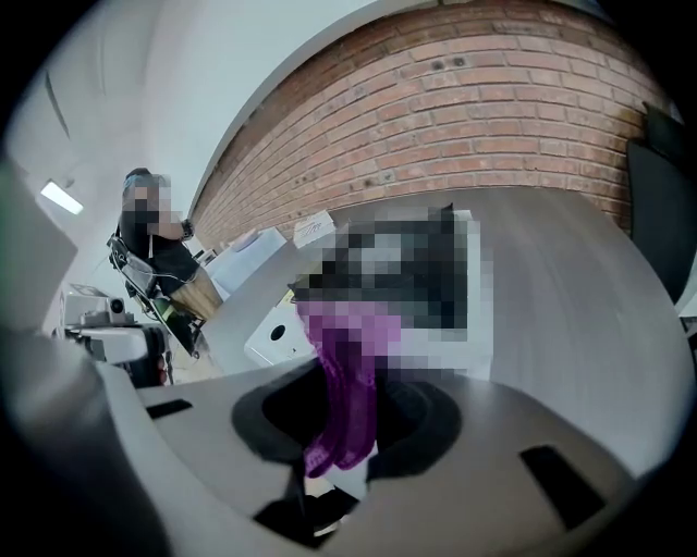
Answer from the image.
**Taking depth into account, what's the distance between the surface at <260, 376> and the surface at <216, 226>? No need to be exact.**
Approx. 2481 millimetres.

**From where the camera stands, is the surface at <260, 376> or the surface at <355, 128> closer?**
The surface at <260, 376>.

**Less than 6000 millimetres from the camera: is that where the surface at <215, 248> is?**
Yes.

